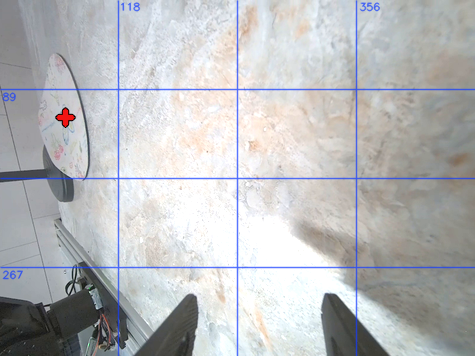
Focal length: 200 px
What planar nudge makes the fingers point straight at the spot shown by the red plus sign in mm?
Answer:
328 to the left; 35 up
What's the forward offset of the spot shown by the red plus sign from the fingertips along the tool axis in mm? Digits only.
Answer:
279
